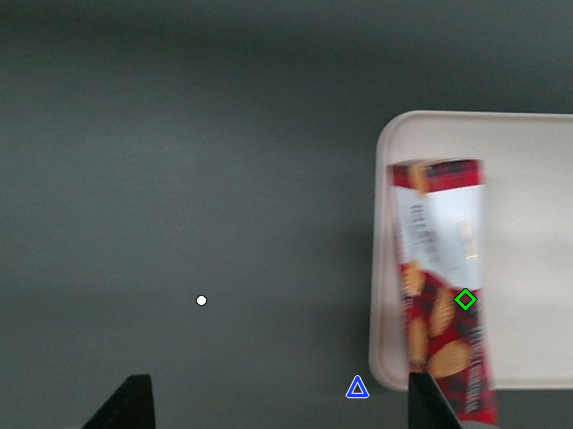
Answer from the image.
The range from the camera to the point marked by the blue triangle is 0.42 meters.
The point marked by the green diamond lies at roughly 0.31 meters from the camera.
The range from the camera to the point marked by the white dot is 0.41 meters.
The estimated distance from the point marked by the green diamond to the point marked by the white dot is 0.23 meters.
